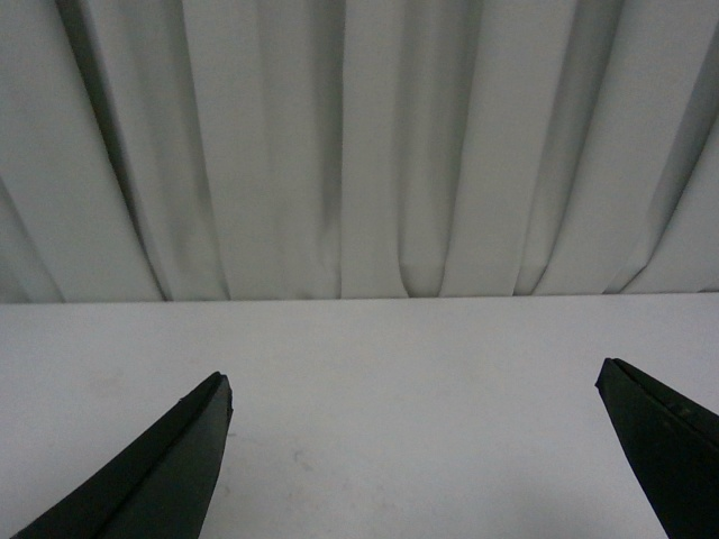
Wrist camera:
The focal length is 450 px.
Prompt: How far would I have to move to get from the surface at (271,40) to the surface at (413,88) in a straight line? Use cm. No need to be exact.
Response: About 14 centimeters apart.

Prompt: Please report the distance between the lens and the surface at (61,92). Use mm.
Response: That's 426 millimeters.

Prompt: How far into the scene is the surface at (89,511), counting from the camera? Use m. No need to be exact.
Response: Around 0.06 meters.

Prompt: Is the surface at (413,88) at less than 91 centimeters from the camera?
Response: Yes.

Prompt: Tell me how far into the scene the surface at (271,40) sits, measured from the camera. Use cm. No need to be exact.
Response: 40 centimeters, roughly.

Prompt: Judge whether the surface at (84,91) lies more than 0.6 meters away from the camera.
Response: No.

